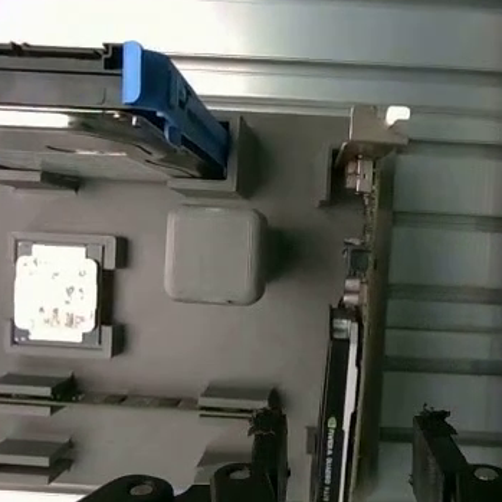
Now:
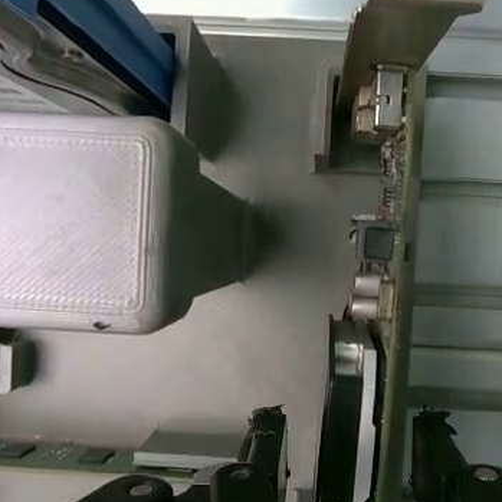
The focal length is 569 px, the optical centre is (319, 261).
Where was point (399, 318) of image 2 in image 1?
[371, 304]
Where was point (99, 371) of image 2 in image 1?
[169, 345]
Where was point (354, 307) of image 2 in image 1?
[345, 298]
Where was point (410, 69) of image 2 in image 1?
[377, 159]
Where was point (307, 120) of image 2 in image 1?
[314, 170]
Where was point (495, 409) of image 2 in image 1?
[445, 371]
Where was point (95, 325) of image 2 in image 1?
[228, 300]
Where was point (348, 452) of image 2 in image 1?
[341, 383]
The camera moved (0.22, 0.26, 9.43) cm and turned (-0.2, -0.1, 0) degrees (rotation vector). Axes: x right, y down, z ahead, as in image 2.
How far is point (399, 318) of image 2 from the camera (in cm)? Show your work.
In image 1: (371, 304)
Lens distortion: small
Corrected for the turn = (371, 304) rotated by (0.2, 0.1, 0) degrees = (372, 302)
Disparity in x = 372 - 399 = -27 px
Pixels from centre = 372 - 319 = 53 px
Depth = (focal length · move right - pixels from centre · move ahead) / disparity = (569 · 0.22 - 53 · 9.43) / (-27) = (125.18 - 499.79) / (-27) = -374.61 / (-27) = 13.9 cm
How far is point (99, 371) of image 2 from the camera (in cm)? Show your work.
In image 1: (169, 345)
Lens distortion: small
Corrected for the turn = (169, 345) rotated by (0.2, 0.1, 0) degrees = (170, 343)
Disparity in x = 170 - 99 = 71 px
Pixels from centre = 170 - 319 = -149 px
Depth = (focal length · move right - pixels from centre · move ahead) / disparity = (569 · 0.22 - (-149) · 9.43) / 71 = (125.18 - (-1405.07)) / 71 = 1530.25 / 71 = 21.6 cm
